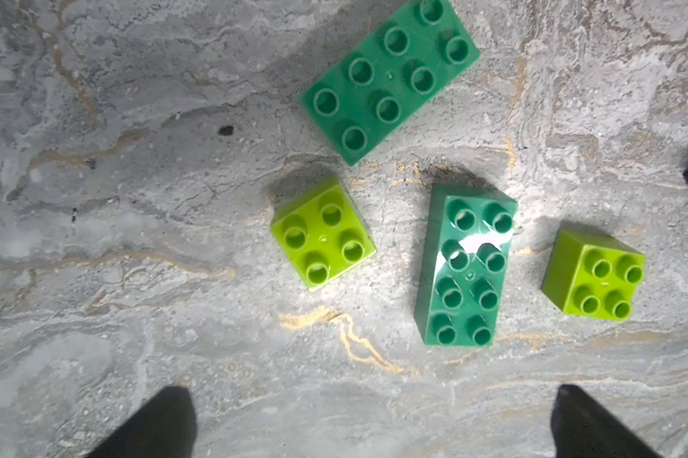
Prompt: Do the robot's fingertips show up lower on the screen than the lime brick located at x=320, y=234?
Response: Yes.

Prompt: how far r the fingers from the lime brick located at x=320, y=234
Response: 7.1 centimeters.

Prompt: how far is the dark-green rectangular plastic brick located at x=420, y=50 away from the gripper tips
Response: 10.9 centimeters.

